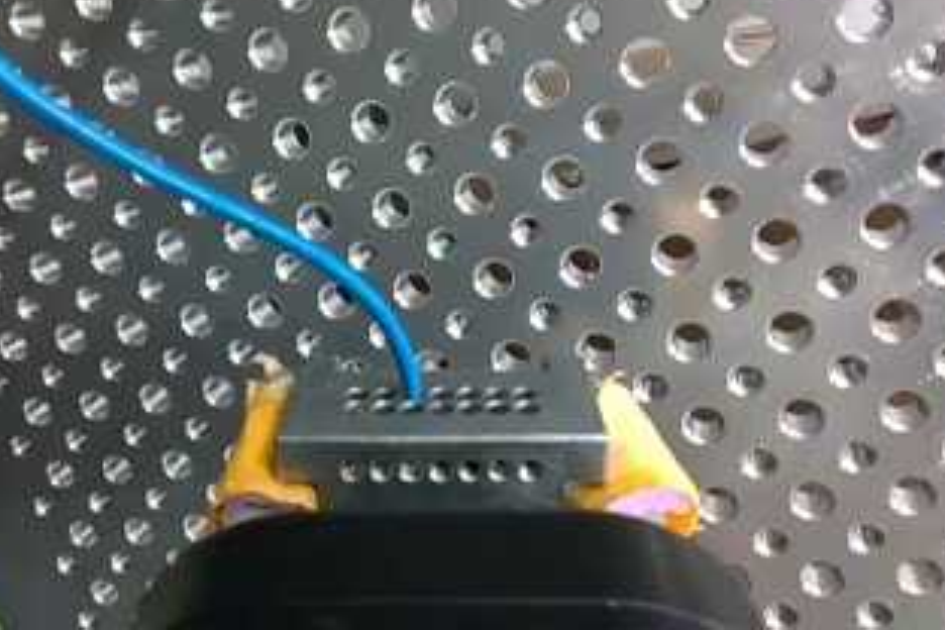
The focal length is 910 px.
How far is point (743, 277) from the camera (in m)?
0.191
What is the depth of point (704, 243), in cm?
19.1
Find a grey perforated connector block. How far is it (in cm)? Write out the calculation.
Position in the image: (489, 446)
Edge pixels: (279, 441), (606, 437)
Size in pixels = √((606 − 279)² + (441 − 437)²) = 327 px
True size ≈ 4.0 cm
Depth = focal length × true size ÷ size in pixels = 910 × 4.0 ÷ 327 = 11.1 cm
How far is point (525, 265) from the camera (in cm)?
20.4
